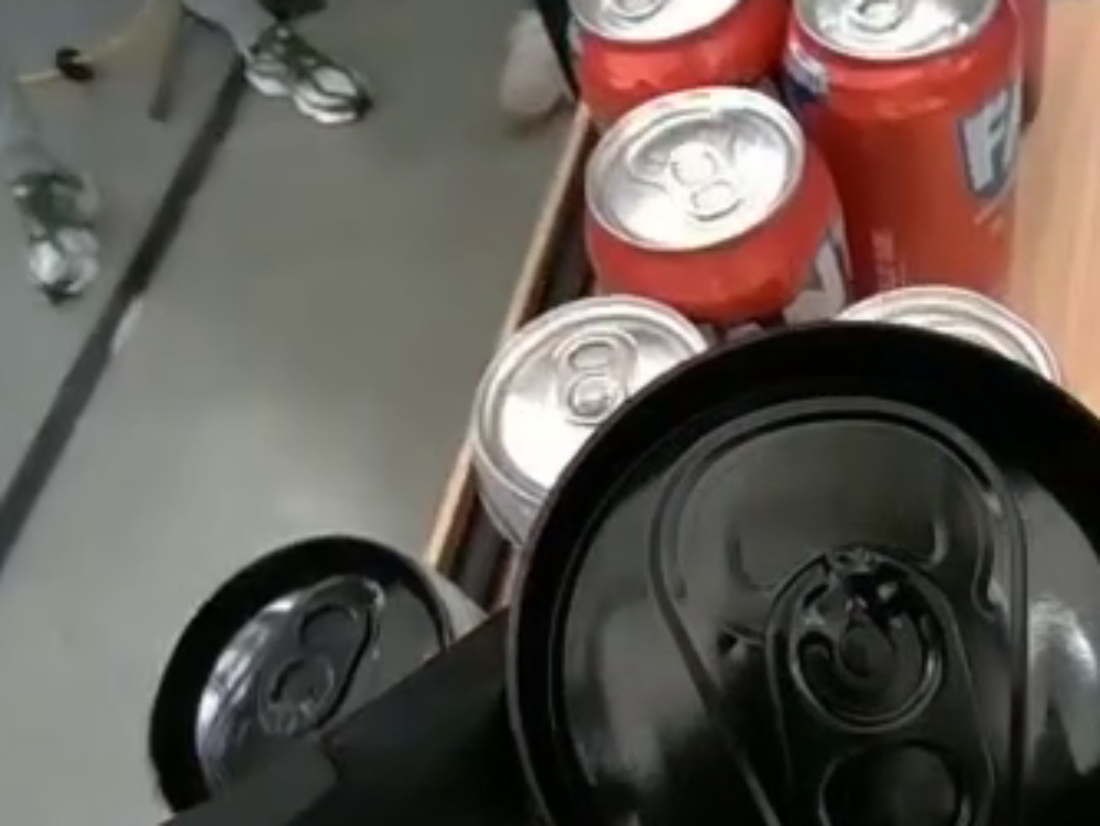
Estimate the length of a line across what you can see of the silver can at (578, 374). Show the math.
Physical span ≈ 5.4 cm
Endpoints: (480, 480), (646, 301)
Span in the image = √((646 - 480)² + (480 - 301)²) = 244 px
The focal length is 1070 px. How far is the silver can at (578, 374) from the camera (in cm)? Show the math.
Depth = focal length × physical span / span in the image = 1070 × 5.4 / 244 = 23.7 cm
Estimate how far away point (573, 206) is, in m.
0.469
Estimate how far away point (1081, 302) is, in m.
0.359
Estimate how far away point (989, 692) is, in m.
0.085
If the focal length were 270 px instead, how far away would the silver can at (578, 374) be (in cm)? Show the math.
Depth = focal length × physical span / span in the image = 270 × 5.4 / 244 = 6.0 cm
